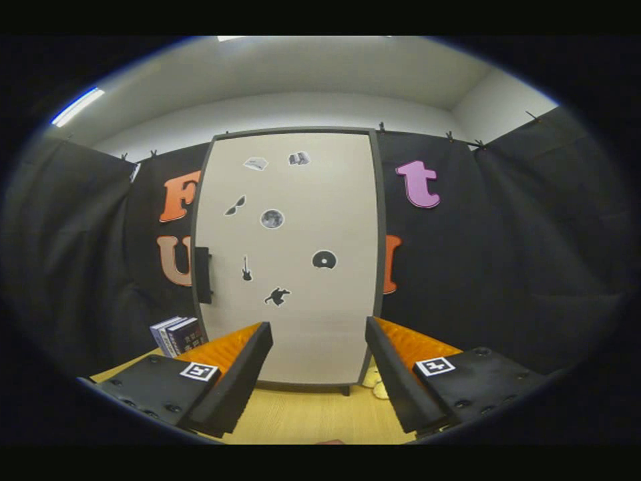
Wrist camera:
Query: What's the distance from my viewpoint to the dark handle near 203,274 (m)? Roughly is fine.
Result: 0.38m
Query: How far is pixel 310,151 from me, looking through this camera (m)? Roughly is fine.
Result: 0.44m
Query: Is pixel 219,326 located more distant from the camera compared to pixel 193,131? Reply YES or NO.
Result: NO
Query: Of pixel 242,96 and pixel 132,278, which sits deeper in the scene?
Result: pixel 242,96
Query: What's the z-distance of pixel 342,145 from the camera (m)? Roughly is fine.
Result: 0.44m
